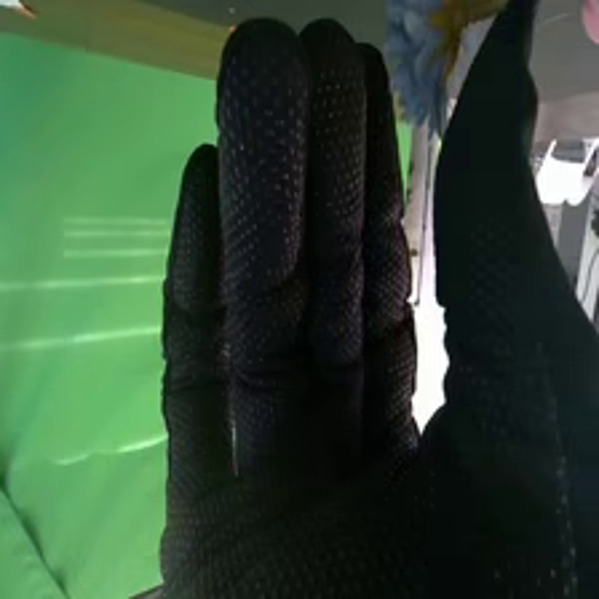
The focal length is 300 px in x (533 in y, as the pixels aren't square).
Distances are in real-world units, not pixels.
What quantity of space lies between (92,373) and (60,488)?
0.825 feet

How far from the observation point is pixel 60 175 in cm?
91.5

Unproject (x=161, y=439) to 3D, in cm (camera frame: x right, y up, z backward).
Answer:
(-55.1, -31.3, -117.7)

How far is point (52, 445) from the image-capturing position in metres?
1.002

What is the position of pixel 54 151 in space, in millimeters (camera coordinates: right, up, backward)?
(-747, 249, -902)

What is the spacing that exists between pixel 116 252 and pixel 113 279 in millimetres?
53

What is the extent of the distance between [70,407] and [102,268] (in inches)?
11.38

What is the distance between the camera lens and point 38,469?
993mm

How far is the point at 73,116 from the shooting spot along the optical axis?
91.2cm

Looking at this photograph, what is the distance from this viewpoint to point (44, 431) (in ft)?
3.231

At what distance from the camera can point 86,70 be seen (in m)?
0.909

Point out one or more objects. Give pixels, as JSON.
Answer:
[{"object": "blue flower", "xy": [423, 60]}]

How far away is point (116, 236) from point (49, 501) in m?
0.562

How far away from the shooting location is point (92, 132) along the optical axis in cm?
93.9

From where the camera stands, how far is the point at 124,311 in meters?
1.057
